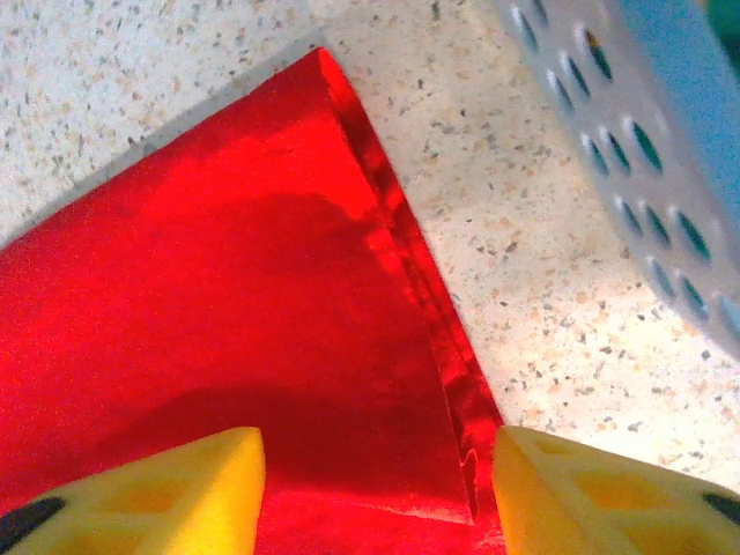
- distance to the surface at 17,383 minus distance to the surface at 343,106: 4.1 cm.
- depth at the surface at 406,437: 13.1 cm.
- Euclidean the surface at 17,383–the surface at 406,437: 14.3 cm.
- depth difference (the surface at 131,105 farther than the surface at 648,319): 2.1 cm.
- the surface at 383,392 depth estimate: 13.4 cm.
- camera depth of the surface at 542,271: 12.2 cm.
